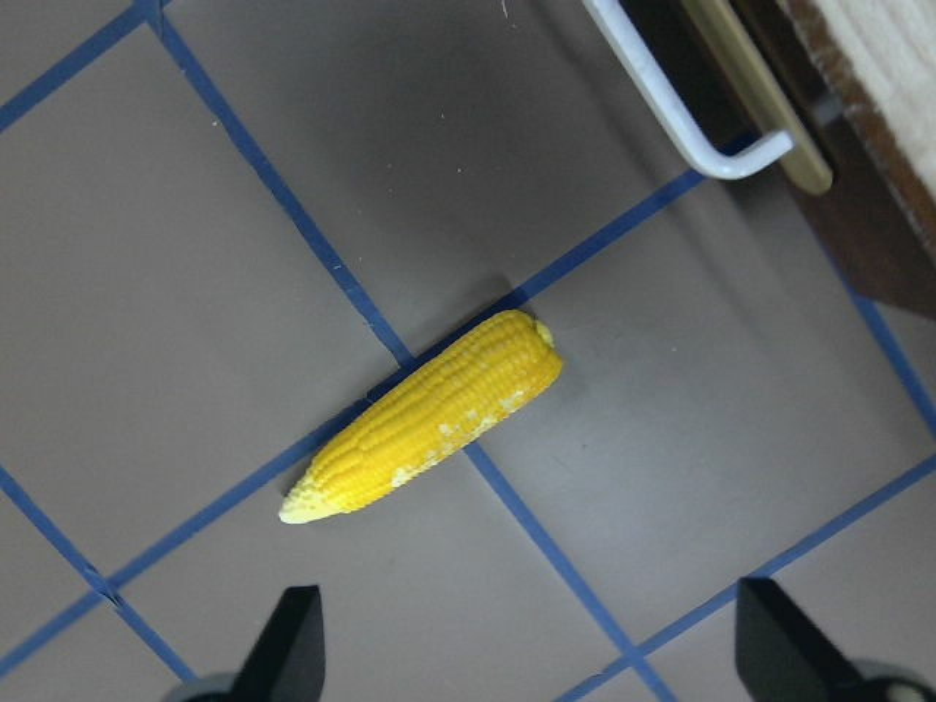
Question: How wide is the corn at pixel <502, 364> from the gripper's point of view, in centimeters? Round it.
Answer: 5 centimeters

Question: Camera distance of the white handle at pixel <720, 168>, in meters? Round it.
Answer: 0.24 meters

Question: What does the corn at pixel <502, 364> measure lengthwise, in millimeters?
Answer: 185 millimeters

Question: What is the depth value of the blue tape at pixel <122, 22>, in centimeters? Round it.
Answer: 36 centimeters

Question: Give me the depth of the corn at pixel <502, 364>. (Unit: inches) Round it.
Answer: 14 inches

